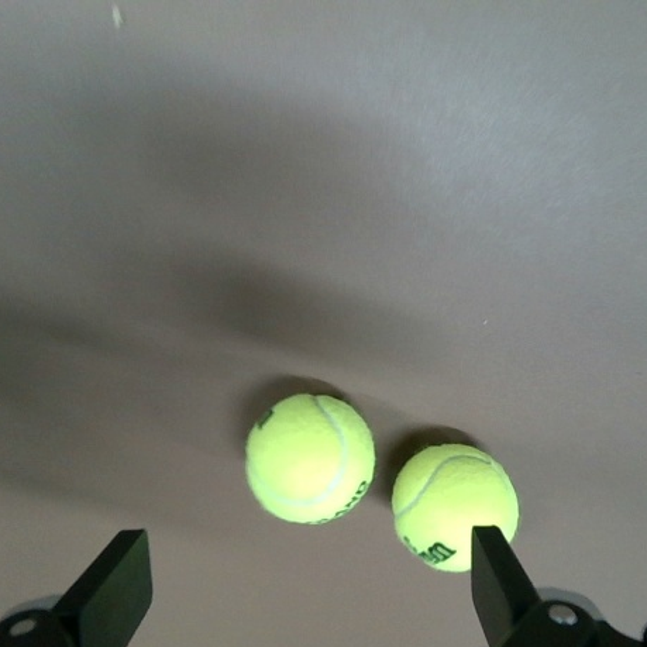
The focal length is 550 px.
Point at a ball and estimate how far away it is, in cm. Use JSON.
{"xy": [310, 447], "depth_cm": 25.1}
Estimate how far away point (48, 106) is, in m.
0.25
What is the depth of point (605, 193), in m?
0.26
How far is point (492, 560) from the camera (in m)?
0.13
